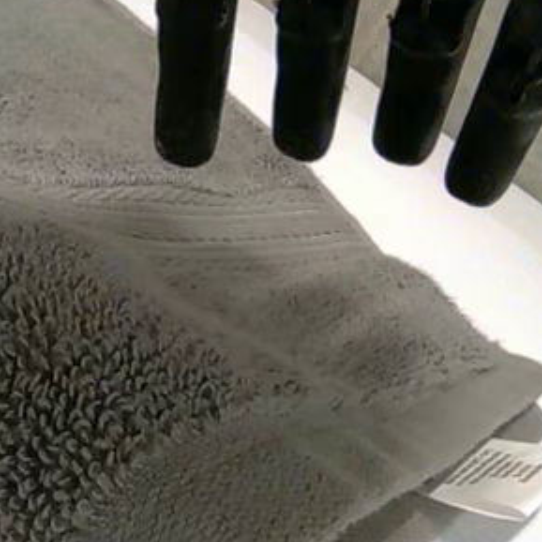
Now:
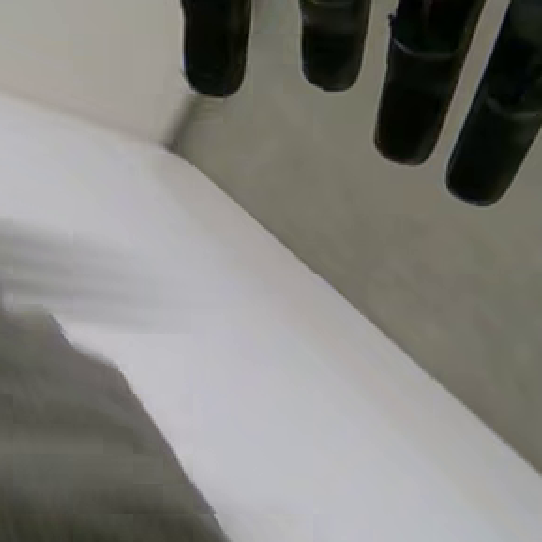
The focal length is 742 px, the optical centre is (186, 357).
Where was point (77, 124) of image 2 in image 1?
out of view
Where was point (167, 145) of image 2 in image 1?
out of view
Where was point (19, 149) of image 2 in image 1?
out of view
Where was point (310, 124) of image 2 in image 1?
out of view
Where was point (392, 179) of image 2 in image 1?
out of view
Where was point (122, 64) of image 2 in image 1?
out of view
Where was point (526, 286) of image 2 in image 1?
out of view
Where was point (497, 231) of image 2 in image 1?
out of view
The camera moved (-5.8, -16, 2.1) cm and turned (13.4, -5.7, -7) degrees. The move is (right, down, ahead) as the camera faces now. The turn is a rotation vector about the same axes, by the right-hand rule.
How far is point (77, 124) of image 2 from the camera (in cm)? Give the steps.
Same point in image 1: out of view, so can't triangulate
Depth by eye ≈ 81.3 cm
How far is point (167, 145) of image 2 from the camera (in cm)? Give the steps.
Same point in image 1: out of view, so can't triangulate
Depth by eye ≈ 95.0 cm
